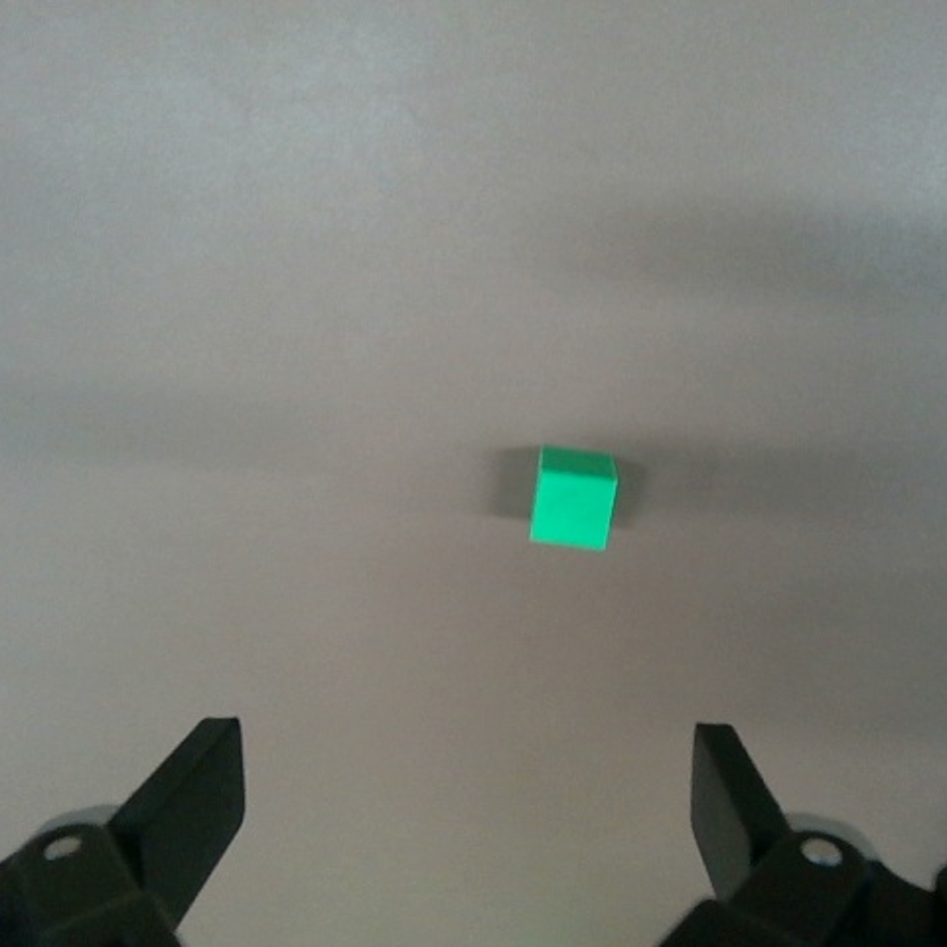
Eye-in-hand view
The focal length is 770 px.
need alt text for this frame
Green block on a plain surface, seen between two open black gripper fingers.
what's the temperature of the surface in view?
Can't tell from a photo.
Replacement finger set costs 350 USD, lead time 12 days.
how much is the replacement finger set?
350 USD
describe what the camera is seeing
A single green block sits on a plain greyish-beige surface, with two black gripper fingers visible at the bottom corners.
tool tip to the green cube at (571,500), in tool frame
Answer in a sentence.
Measured from the fingertips in the gripper frame, the green cube at (571,500) lies 3.3 cm right, 3.9 cm up and 17.2 cm forward.
